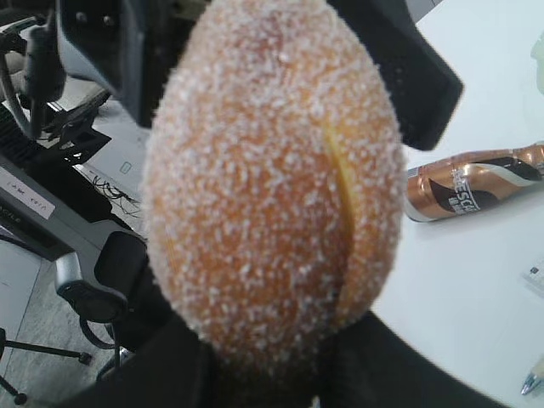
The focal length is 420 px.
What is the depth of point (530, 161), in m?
0.38
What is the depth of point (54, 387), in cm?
237.2
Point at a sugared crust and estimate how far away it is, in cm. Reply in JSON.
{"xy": [272, 178], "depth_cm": 7.0}
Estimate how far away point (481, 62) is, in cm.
58.1
